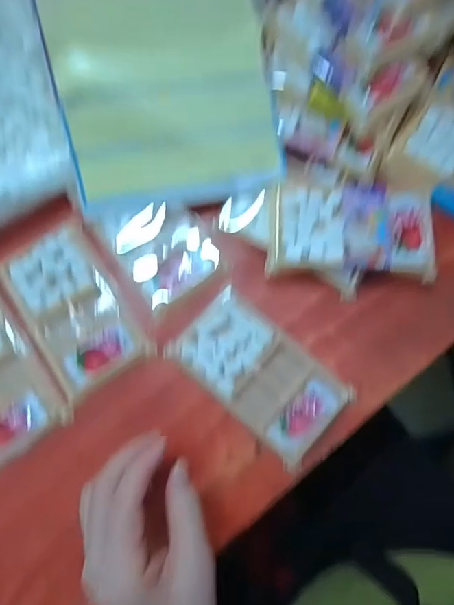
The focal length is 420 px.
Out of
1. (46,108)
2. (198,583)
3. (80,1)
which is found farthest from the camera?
(46,108)

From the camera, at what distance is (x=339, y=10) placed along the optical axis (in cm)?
33.8

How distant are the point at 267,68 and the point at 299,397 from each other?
0.275 meters

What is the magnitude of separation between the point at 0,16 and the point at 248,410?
14.65 inches

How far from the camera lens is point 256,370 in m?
0.333

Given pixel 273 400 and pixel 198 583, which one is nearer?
pixel 198 583

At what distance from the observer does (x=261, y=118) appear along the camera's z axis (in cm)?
35.6

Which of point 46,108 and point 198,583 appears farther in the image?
point 46,108

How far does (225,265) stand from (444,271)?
7.36 inches

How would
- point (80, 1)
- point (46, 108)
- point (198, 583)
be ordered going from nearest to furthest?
point (198, 583) < point (80, 1) < point (46, 108)

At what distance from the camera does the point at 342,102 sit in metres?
0.344

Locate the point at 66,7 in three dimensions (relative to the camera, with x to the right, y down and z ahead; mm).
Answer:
(-121, -223, 314)

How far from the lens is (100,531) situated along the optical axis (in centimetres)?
24.1

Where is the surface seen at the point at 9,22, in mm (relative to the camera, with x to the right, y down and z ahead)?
(-174, -224, 333)

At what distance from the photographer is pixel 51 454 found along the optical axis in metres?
0.327

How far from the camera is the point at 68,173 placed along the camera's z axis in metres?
0.347

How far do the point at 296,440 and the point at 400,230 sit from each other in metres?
0.188

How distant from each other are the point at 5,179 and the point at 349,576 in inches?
18.02

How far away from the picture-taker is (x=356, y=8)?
0.333 metres

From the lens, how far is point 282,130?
0.356 metres

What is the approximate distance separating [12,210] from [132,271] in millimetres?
111

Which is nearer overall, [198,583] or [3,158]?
[198,583]

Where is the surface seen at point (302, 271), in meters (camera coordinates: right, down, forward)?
(0.062, -0.026, 0.340)
